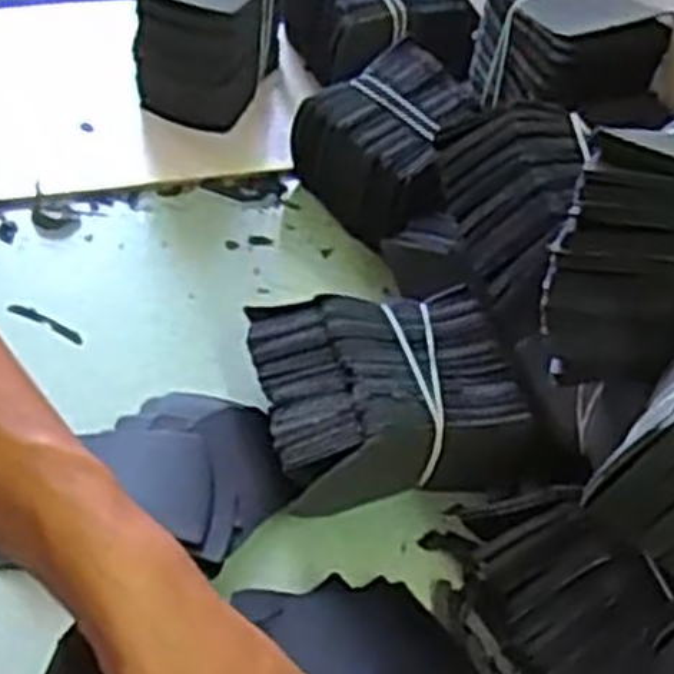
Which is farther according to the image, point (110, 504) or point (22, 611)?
point (22, 611)

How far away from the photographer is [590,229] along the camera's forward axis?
0.54 meters

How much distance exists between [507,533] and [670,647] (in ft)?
0.38

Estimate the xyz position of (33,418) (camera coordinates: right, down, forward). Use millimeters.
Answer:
(-95, 26, 341)

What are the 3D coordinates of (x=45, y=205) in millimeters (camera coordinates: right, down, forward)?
(-210, -94, 799)

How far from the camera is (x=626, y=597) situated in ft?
1.79

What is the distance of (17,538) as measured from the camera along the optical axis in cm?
33.8

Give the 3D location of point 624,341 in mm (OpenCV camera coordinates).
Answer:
(148, 3, 570)

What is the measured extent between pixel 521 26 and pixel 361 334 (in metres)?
0.22

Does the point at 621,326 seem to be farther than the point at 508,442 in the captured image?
No

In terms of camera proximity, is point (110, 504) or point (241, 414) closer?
point (110, 504)

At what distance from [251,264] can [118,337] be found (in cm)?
11.4

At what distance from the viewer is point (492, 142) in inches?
26.90

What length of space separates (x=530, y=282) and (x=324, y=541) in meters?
0.20

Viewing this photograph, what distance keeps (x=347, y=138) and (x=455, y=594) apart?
1.086 feet

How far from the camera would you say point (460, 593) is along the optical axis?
62.9 centimetres

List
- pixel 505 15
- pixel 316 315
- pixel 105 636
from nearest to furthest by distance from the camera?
pixel 105 636
pixel 316 315
pixel 505 15

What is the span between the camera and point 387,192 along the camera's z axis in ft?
2.60

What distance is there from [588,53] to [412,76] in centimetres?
16.1

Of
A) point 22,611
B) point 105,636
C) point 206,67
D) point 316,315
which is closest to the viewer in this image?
point 105,636

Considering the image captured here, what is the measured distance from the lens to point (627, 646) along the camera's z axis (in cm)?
54.0

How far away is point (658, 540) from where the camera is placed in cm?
47.2

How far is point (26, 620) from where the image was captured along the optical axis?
59.7cm
